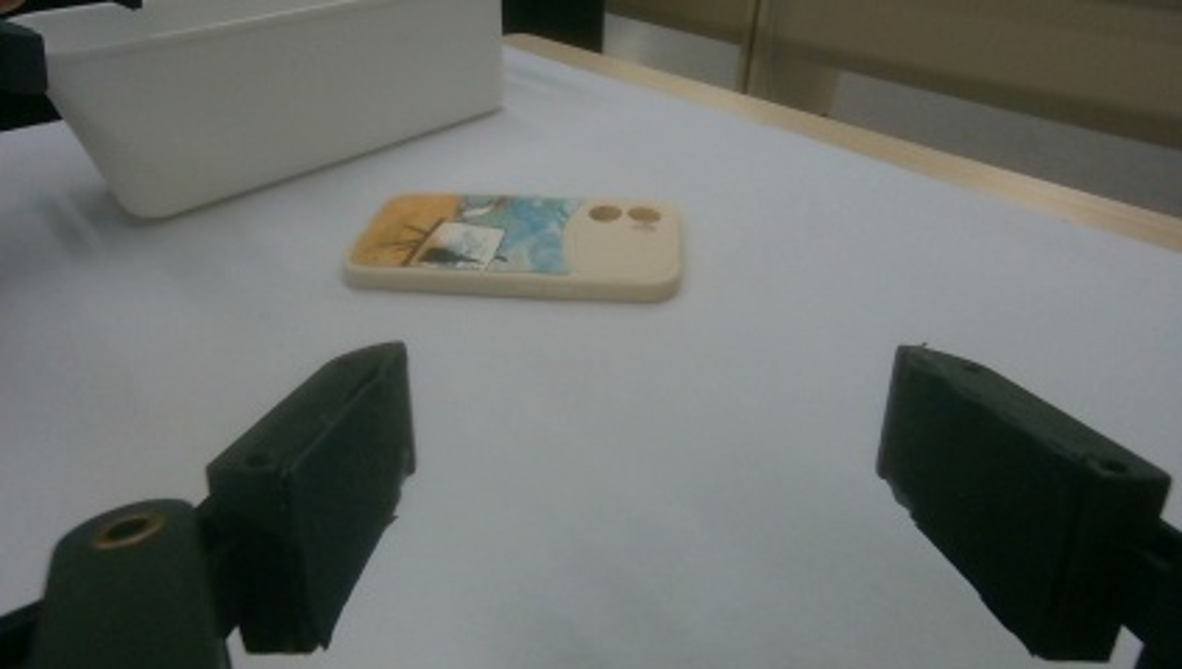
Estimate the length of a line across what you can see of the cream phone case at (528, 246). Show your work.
Real span ≈ 16.4 cm
Edge pixels: (358, 241), (679, 251)
Span in the image = √((679 − 358)² + (251 − 241)²) = 321 px
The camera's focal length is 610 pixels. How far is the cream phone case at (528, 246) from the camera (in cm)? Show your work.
Depth = focal length × real span ÷ span in the image = 610 × 16.4 ÷ 321 = 31.2 cm
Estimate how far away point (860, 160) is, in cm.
40.9
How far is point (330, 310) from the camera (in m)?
0.286
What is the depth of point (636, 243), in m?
0.308
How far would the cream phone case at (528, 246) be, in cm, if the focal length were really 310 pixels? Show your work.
Depth = focal length × real span ÷ span in the image = 310 × 16.4 ÷ 321 = 15.8 cm
